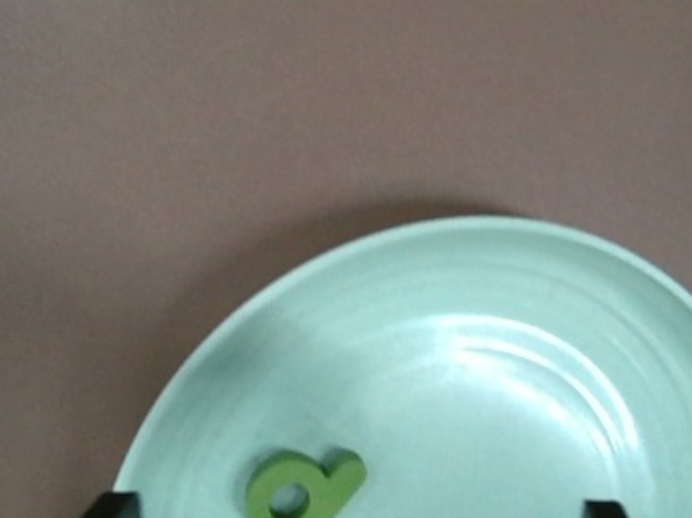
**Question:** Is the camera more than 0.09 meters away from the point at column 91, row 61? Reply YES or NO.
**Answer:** YES

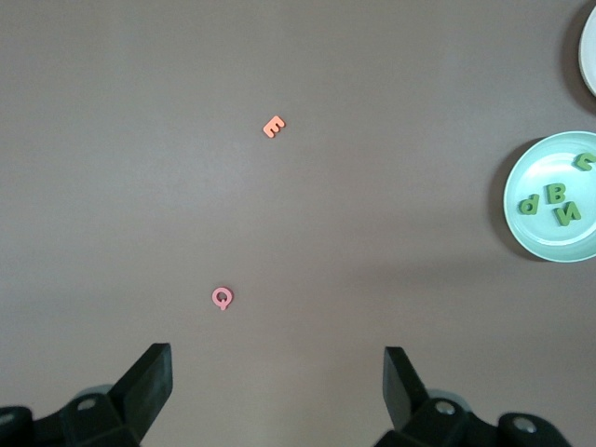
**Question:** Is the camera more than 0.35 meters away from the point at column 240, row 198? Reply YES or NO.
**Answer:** YES

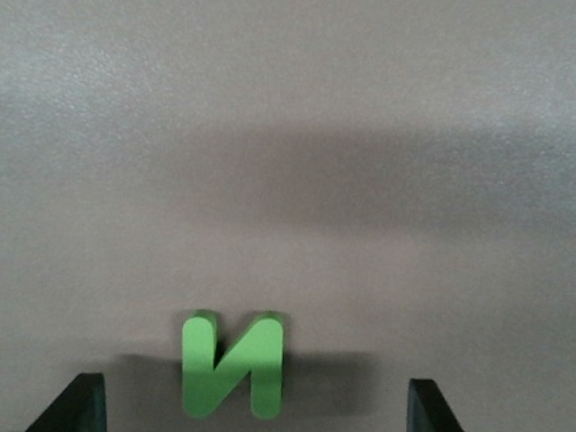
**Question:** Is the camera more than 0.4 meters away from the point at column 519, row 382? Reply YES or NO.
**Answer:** NO

